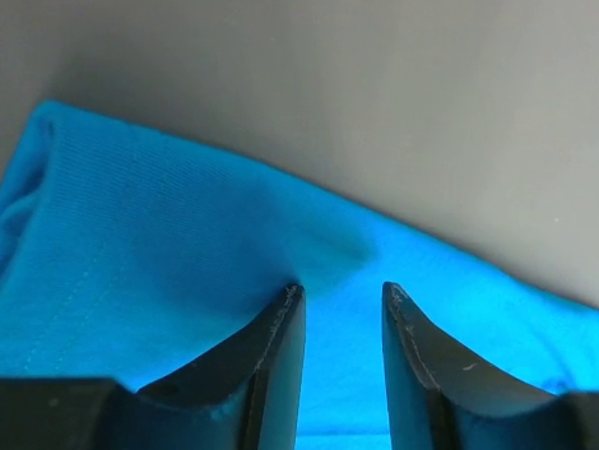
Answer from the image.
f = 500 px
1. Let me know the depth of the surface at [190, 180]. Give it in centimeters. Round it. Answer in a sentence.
The distance from the camera to the surface at [190, 180] comes out to 11cm.
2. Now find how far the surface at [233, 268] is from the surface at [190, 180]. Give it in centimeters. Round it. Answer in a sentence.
In the real scene, the surface at [190, 180] and the surface at [233, 268] are separated by 3cm, point to point.
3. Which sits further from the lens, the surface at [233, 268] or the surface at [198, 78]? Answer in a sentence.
For the surface at [198, 78] versus the surface at [233, 268], the deeper object is the surface at [233, 268].
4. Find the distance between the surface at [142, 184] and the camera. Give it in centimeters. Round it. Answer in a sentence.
From the viewpoint of this photo, the surface at [142, 184] is 11cm away.
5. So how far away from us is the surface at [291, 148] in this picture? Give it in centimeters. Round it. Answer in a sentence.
In camera coordinates, the surface at [291, 148] has a depth of 12cm.
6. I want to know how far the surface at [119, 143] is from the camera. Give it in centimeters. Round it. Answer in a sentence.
The distance from the camera to the surface at [119, 143] comes out to 10cm.
